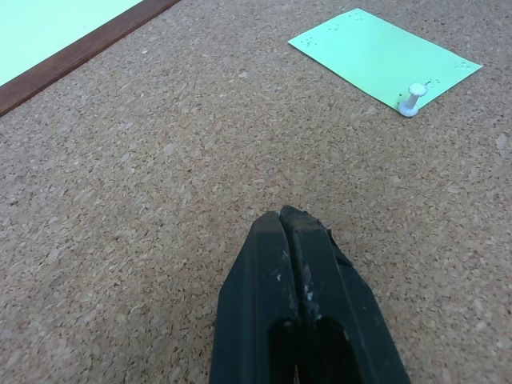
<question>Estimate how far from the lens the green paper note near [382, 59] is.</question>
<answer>The depth is 15.2 cm.</answer>
